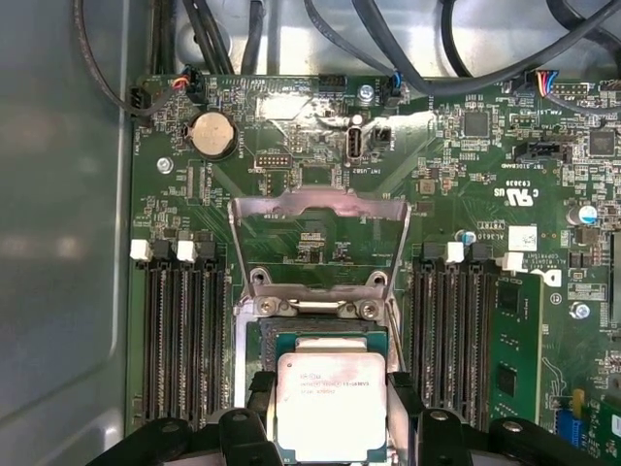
Operator: How far is it from the cpu cover at 314,202 over to the green motherboard at 457,194 in cm? Leave out the unit.
Robot: 6.6
Operator: Quick sanity check: the green motherboard at 457,194 more than 9 cm out from the camera? (yes/no)
Robot: yes
Operator: Find the real distance, not the image one, between point 251,50 and point 472,122. Use cm. Leave out the unit.
Robot: 11.5
